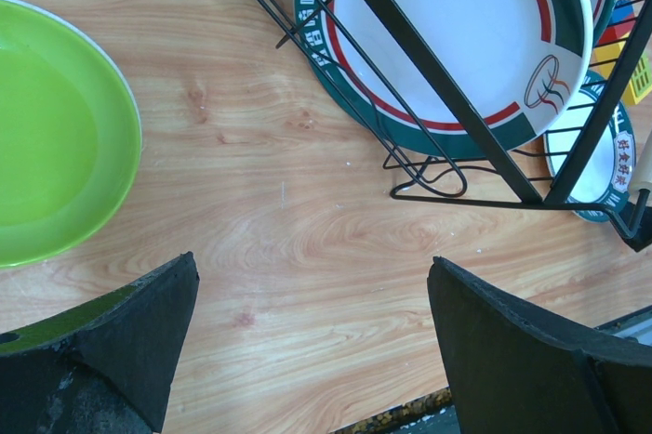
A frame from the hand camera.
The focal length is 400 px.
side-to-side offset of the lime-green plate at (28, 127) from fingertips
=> left by 17.4cm
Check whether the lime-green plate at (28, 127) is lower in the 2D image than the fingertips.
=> no
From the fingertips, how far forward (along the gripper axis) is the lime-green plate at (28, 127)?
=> approximately 11.2cm
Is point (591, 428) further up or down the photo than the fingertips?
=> down
